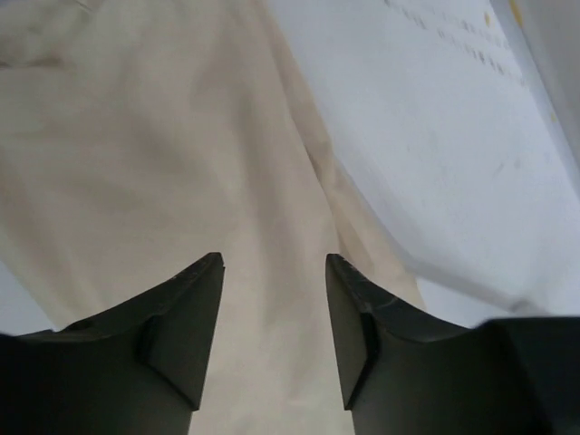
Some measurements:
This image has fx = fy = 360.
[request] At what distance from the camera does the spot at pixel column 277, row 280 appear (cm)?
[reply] 26.9 centimetres
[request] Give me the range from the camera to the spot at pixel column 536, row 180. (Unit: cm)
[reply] 33.3 centimetres
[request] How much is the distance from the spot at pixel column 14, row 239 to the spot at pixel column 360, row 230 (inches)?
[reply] 9.2 inches
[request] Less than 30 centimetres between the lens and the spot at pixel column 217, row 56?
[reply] Yes
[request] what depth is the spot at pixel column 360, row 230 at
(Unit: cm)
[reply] 28.4 centimetres
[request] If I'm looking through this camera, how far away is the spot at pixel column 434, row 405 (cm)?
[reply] 4.9 centimetres
